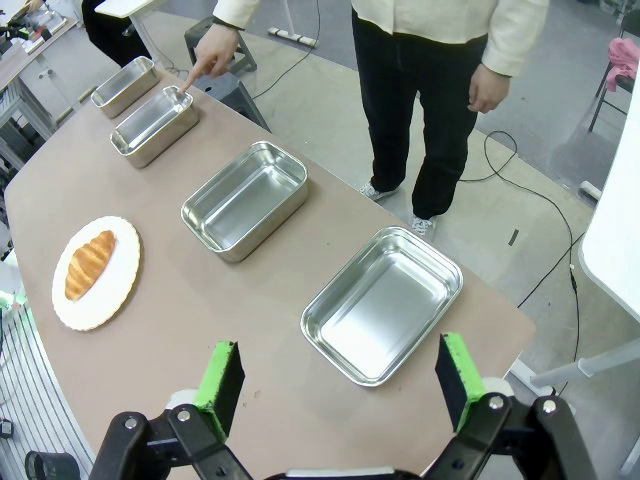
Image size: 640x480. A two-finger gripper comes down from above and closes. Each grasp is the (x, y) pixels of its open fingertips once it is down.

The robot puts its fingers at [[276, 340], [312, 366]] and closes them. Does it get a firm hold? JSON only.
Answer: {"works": false, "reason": "misses"}

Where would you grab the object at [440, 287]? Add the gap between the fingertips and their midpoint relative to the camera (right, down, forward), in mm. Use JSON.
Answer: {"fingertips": [[342, 255], [363, 296]], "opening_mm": 65, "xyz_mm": [42, 37, 467]}

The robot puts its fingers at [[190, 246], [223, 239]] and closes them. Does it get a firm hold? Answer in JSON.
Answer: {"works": false, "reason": "off_balance"}

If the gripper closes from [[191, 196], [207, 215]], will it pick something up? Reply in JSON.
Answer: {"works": false, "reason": "off_balance"}

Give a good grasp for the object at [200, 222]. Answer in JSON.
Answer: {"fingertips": [[196, 254], [219, 232]]}

